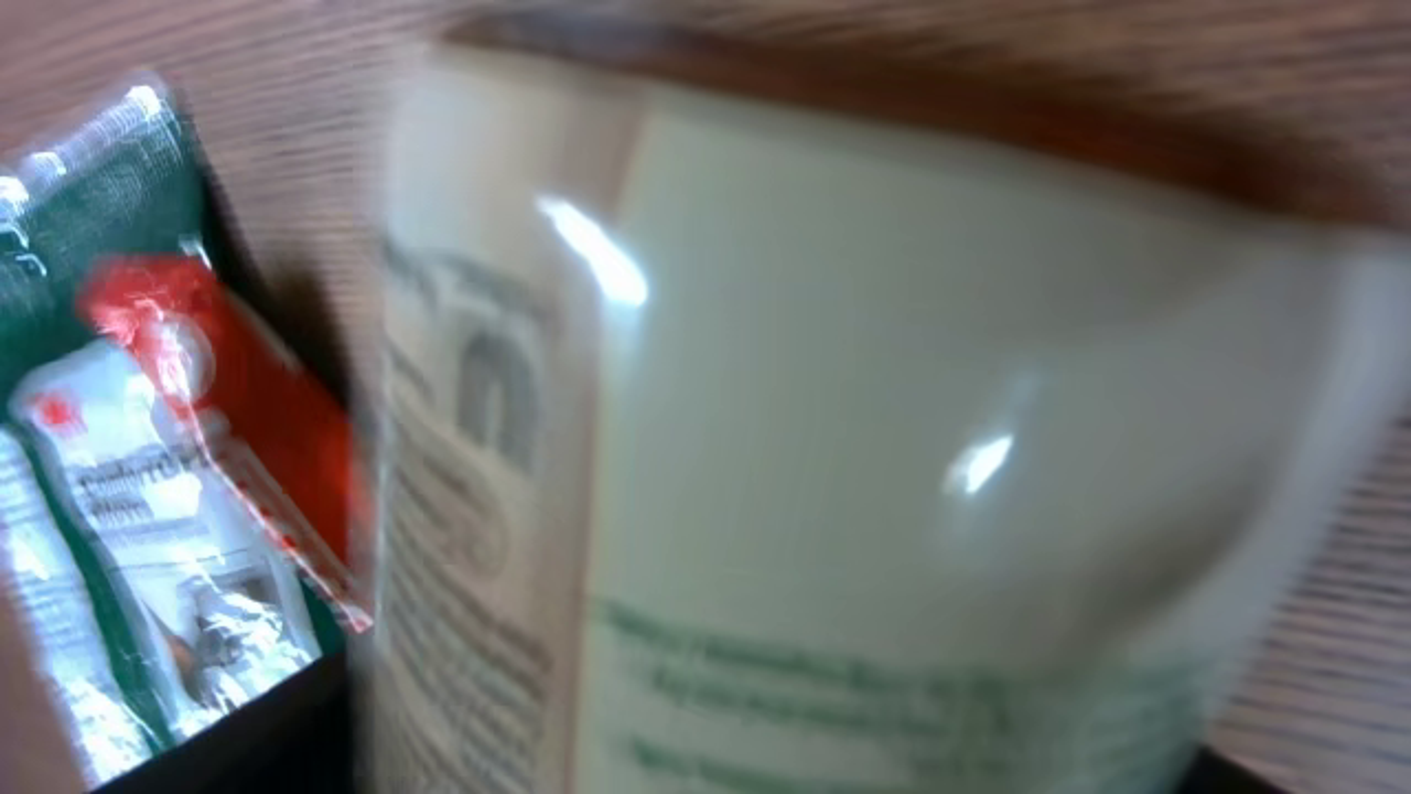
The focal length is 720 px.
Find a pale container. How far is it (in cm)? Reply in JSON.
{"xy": [885, 442], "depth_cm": 9.3}
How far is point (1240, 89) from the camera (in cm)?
7.1
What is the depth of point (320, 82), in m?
0.120
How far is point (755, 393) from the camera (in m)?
0.099
